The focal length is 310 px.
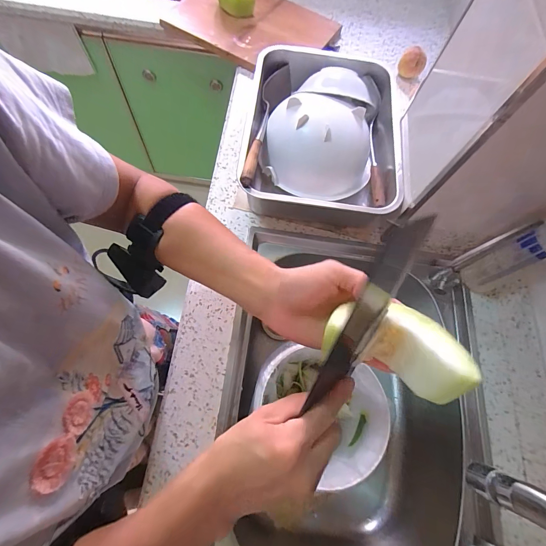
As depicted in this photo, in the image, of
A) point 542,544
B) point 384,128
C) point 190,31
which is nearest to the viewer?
point 542,544

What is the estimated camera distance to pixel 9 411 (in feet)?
0.688

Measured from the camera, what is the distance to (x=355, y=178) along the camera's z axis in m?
0.608

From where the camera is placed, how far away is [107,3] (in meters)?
0.757

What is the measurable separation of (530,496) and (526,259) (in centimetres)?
36.2

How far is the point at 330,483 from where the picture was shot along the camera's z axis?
0.479 meters

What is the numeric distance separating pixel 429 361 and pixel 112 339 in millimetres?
294

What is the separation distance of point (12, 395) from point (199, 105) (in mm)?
1035

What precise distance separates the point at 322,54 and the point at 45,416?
0.776m

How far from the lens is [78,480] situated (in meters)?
0.264

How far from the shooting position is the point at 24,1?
75.4cm

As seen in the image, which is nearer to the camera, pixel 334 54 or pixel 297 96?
pixel 297 96

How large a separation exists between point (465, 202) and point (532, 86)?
0.778 feet

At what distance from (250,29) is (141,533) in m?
0.958

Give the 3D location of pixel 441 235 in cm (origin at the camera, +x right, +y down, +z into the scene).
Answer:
(30.9, -7.0, 58.7)

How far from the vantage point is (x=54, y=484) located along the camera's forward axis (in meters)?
0.235

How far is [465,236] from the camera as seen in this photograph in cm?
57.0

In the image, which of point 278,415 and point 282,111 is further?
point 282,111

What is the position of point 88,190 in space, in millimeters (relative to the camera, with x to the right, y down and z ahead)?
(-160, -71, 263)

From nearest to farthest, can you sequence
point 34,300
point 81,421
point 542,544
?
point 34,300 < point 81,421 < point 542,544

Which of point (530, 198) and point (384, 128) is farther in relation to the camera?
point (384, 128)

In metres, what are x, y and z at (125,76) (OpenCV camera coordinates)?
(-0.457, -0.607, 0.932)

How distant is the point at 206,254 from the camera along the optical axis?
30.9 centimetres
